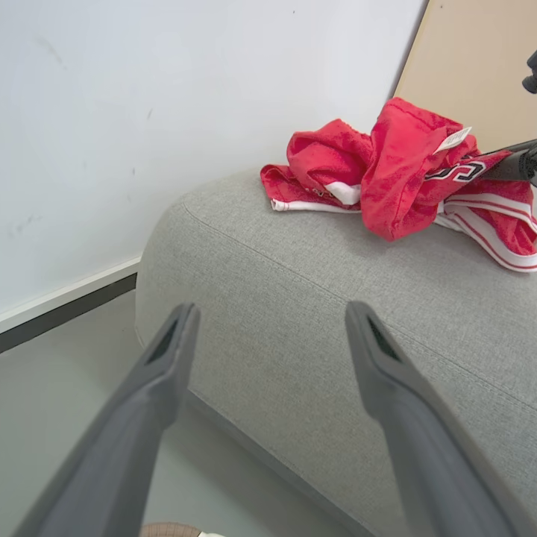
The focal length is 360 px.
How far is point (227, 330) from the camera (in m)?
0.391
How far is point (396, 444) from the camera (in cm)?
7.4
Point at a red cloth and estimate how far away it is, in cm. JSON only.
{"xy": [380, 174], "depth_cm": 36.9}
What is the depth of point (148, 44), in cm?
52.9
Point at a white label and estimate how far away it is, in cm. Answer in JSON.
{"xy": [457, 139], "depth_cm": 35.5}
